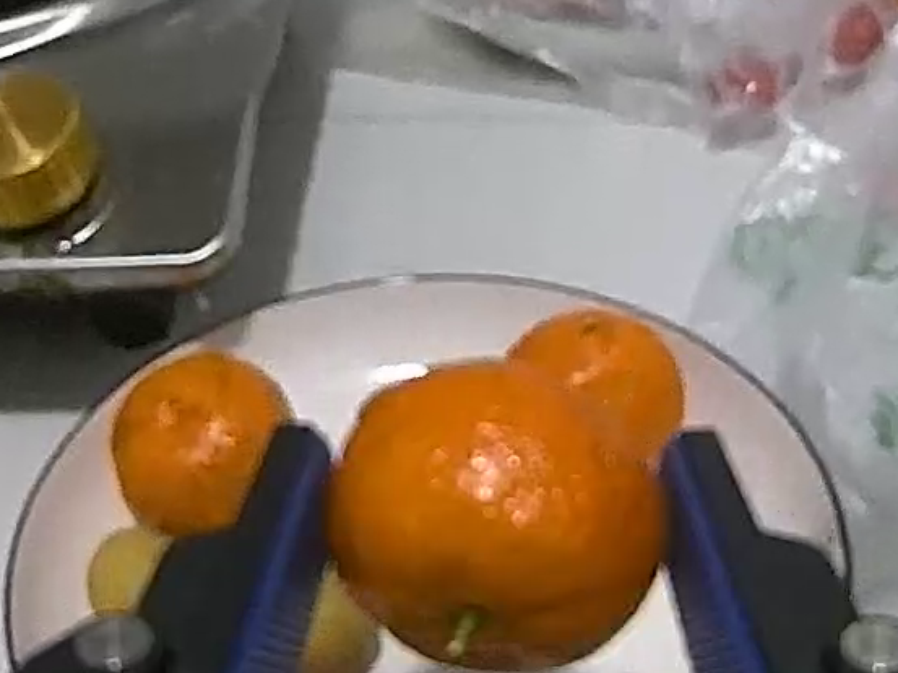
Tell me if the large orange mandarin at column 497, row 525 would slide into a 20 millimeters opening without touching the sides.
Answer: No.
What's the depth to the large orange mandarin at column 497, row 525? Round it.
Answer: It's about 0.10 meters away.
